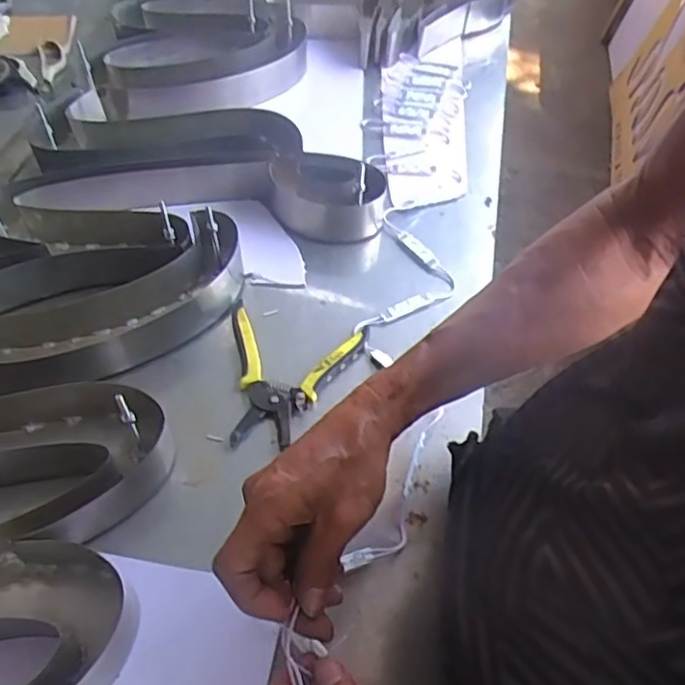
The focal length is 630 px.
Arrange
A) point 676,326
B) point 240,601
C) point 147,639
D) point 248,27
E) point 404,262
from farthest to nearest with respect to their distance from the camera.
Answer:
point 248,27 > point 404,262 > point 147,639 > point 240,601 > point 676,326

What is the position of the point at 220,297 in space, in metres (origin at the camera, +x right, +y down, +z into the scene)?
(-0.121, -0.045, 0.626)

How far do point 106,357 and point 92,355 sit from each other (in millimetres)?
13

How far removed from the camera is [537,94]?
7.441ft

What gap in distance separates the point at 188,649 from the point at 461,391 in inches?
10.74

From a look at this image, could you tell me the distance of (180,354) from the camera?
2.014 feet

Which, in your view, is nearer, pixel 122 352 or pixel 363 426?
pixel 363 426

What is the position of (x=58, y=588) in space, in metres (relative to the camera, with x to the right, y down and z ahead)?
(-0.215, 0.185, 0.478)

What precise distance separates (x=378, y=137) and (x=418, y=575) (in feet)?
1.828

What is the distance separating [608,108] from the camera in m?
2.242

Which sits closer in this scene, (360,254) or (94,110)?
(360,254)

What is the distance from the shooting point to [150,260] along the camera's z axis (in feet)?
2.066

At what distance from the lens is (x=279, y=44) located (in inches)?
34.88

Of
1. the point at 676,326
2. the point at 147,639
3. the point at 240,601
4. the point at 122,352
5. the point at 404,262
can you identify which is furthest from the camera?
the point at 404,262

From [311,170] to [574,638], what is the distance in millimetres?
546

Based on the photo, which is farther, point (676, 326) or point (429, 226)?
point (429, 226)

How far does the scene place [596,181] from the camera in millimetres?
2082

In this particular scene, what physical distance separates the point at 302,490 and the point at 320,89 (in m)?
0.718

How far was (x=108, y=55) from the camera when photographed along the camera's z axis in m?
0.834

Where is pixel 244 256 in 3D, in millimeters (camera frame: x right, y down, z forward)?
(-105, -92, 673)

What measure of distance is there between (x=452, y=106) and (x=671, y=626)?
2.525 ft

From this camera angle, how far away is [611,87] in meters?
2.289

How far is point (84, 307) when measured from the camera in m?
0.590
